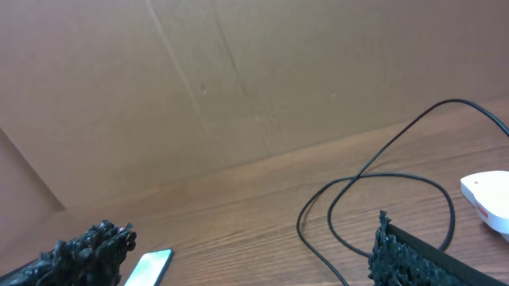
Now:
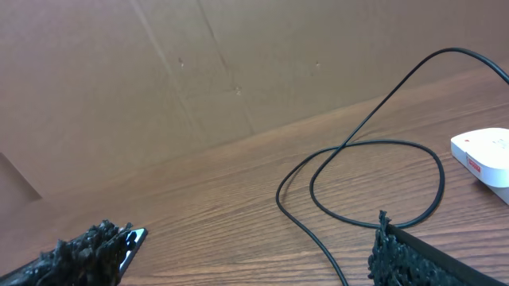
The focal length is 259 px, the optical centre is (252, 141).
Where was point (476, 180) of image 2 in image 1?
[484, 223]
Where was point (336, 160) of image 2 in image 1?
[352, 190]
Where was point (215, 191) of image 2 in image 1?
[237, 215]
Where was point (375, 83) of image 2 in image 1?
[388, 113]
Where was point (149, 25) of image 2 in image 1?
[175, 56]
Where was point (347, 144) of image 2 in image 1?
[361, 175]
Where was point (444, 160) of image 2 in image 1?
[454, 199]
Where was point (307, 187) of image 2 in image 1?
[325, 217]
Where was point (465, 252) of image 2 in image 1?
out of view
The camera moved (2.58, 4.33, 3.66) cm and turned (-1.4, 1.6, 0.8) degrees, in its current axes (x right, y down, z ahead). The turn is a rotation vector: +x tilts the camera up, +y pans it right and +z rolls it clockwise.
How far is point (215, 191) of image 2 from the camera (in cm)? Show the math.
Match in image 1: (237, 215)
Lens distortion: small
Corrected for the turn = (237, 215) rotated by (1.4, -1.6, -0.8) degrees = (231, 209)
Shift in y = 209 - 191 = 18 px
Pixels from centre = 209 - 141 = 68 px
Depth = (focal length * move down - pixels from centre * move ahead) / shift = (259 * 4.33 - 68 * 3.66) / 18 = (1121.47 - 248.88) / 18 = 872.59 / 18 = 48.5 cm
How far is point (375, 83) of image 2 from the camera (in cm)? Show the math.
Match in image 1: (388, 113)
Lens distortion: small
Corrected for the turn = (388, 113) rotated by (1.4, -1.6, -0.8) degrees = (379, 105)
Shift in y = 105 - 83 = 22 px
Pixels from centre = 105 - 141 = -36 px
Depth = (focal length * move down - pixels from centre * move ahead) / shift = (259 * 4.33 - (-36) * 3.66) / 22 = (1121.47 - (-131.76)) / 22 = 1253.23 / 22 = 57.0 cm
